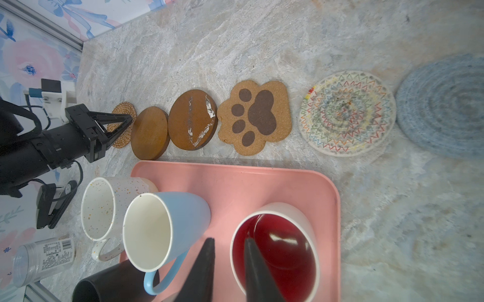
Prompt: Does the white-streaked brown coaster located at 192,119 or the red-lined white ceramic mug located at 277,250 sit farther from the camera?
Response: white-streaked brown coaster

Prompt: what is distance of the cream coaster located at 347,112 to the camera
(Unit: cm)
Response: 22.1

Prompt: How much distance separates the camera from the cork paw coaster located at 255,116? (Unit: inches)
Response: 10.9

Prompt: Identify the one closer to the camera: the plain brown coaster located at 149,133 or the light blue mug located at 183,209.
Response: light blue mug

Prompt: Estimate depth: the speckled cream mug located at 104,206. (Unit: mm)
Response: 307

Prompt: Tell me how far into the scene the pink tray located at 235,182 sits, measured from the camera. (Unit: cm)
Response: 27.4

